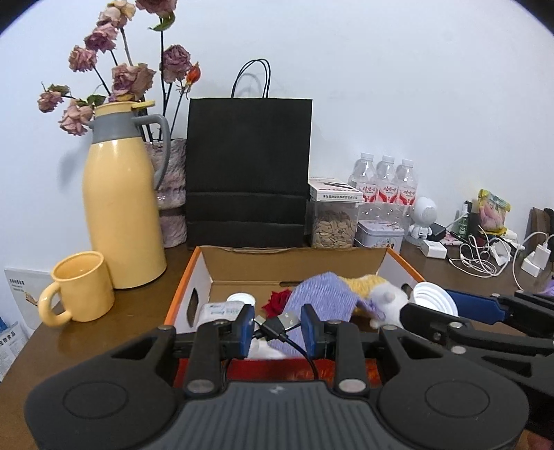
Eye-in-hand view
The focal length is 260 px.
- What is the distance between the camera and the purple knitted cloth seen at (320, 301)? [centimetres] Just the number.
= 28
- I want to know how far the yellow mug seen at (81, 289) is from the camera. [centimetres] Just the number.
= 28
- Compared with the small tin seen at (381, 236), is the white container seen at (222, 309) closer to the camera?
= yes
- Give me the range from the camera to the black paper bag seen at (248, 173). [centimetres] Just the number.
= 50
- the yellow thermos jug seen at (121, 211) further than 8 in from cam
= yes
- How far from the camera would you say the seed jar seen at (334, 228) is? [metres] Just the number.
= 0.55
